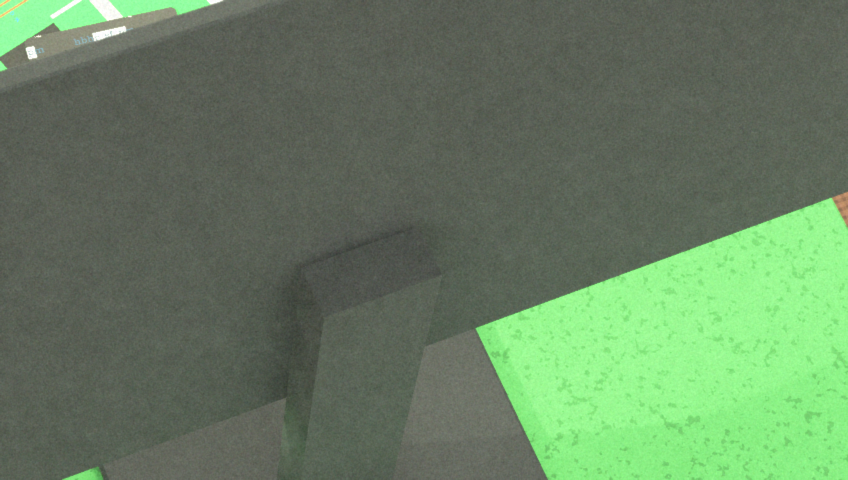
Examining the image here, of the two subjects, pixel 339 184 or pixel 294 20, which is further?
pixel 339 184

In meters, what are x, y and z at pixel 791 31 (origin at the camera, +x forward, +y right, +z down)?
(0.996, 0.157, -0.089)

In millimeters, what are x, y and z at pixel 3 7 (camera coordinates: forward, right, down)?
(1293, -233, -129)

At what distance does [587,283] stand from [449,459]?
14.5cm

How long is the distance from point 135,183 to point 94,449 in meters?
0.254

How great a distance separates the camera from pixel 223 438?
1.244 metres

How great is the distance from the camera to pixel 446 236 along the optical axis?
3.398 ft

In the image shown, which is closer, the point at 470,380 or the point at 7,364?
the point at 7,364

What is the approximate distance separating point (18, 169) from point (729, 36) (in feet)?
1.042

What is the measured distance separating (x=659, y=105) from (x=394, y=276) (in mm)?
136

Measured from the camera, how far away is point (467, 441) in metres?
1.257

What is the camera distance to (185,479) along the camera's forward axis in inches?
48.50

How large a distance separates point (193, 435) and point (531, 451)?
7.16 inches

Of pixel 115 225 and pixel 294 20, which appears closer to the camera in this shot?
pixel 294 20

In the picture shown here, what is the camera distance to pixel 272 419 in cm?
125.2

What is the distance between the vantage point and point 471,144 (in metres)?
0.960

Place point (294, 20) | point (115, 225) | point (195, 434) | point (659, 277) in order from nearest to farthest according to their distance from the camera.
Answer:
1. point (294, 20)
2. point (115, 225)
3. point (195, 434)
4. point (659, 277)

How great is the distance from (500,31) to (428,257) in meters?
0.152

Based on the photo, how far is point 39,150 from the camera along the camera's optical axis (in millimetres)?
812

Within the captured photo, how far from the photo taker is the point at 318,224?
966mm

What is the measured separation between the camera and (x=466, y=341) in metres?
1.283

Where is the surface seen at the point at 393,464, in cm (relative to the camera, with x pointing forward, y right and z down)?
(120.4, -1.6, 11.6)

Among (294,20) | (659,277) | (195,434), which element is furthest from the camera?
(659,277)
